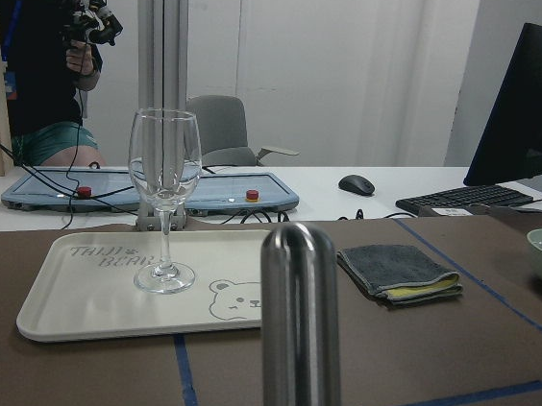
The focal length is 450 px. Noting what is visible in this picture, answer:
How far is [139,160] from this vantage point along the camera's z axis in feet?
1.50

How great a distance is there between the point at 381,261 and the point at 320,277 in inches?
19.72

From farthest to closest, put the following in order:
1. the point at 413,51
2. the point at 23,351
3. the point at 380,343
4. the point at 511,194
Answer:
the point at 413,51 → the point at 511,194 → the point at 380,343 → the point at 23,351

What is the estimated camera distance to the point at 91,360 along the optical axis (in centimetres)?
39.4

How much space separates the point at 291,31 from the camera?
2.72 metres

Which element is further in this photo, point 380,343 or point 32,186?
point 32,186

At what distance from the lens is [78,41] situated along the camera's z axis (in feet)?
4.13

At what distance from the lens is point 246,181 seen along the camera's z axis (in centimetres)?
119.1

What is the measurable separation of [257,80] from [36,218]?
204.8 cm

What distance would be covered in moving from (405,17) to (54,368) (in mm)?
2763

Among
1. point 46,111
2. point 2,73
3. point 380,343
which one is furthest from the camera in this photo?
point 46,111

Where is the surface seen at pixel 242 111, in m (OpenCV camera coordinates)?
(-0.146, -0.469, 2.296)

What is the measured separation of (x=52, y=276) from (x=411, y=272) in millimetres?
436

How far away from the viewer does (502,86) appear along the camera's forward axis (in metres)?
0.84

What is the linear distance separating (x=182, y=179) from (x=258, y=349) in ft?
0.62

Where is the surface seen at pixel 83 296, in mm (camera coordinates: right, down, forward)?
(-203, 101, 483)

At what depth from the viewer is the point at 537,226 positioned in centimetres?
82.1

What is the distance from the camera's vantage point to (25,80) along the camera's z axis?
145.8 centimetres

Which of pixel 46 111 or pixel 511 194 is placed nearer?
pixel 511 194

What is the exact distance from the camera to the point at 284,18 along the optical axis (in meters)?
2.69

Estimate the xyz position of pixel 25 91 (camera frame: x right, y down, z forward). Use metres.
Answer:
(-0.806, -0.366, 1.464)

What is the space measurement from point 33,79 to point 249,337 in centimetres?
138.4

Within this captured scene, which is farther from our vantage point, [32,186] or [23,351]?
[32,186]
